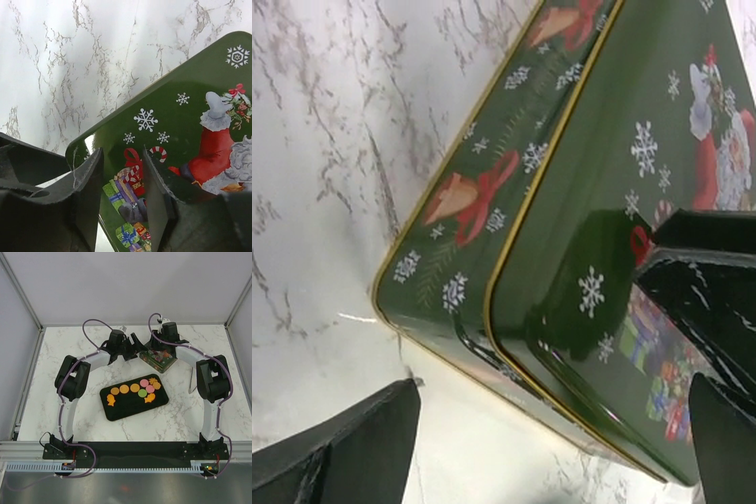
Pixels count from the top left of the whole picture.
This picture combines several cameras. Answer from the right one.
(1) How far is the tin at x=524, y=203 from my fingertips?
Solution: 0.053 meters.
